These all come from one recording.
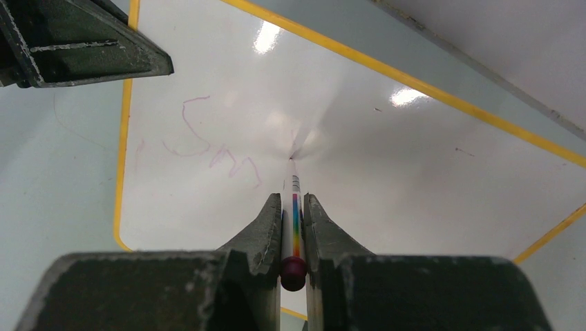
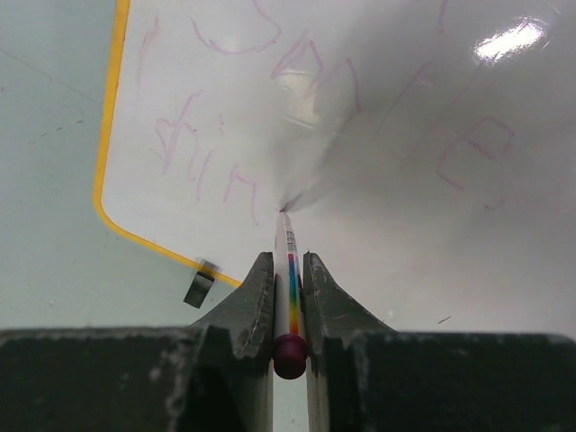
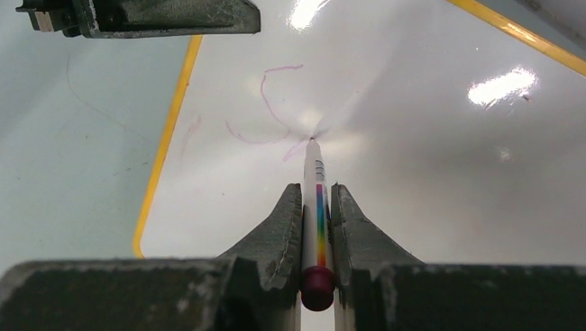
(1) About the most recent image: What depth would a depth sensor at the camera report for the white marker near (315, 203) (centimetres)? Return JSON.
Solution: {"answer_cm": 12.8}
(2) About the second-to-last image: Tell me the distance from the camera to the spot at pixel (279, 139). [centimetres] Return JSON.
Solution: {"answer_cm": 19.8}
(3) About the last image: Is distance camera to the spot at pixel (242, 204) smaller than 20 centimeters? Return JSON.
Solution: {"answer": false}
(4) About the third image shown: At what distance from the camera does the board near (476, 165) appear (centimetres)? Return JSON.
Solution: {"answer_cm": 21.3}
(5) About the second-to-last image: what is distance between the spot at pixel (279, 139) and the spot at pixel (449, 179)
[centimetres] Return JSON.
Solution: {"answer_cm": 8.9}
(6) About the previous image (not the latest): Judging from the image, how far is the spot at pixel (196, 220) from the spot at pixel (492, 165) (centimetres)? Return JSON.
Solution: {"answer_cm": 16.9}
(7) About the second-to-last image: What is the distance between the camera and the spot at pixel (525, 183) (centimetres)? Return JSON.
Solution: {"answer_cm": 18.9}
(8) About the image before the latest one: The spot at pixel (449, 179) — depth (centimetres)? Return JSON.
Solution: {"answer_cm": 19.5}
